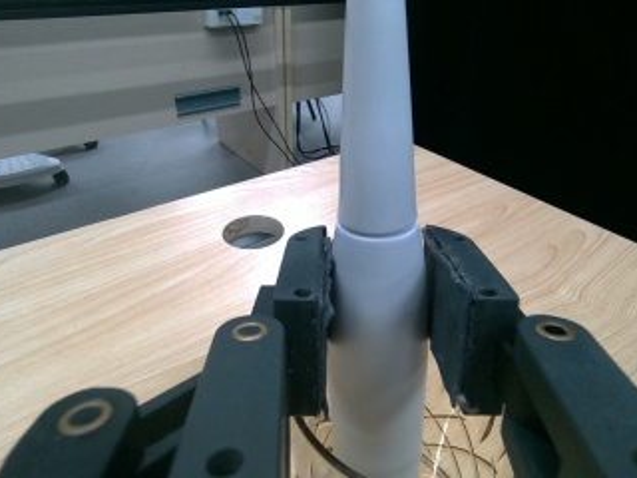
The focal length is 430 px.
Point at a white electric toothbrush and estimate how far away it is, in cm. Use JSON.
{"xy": [379, 343], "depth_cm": 9.3}
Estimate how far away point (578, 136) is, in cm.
100.3
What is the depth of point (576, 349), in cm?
6.4
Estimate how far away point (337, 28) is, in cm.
140.3
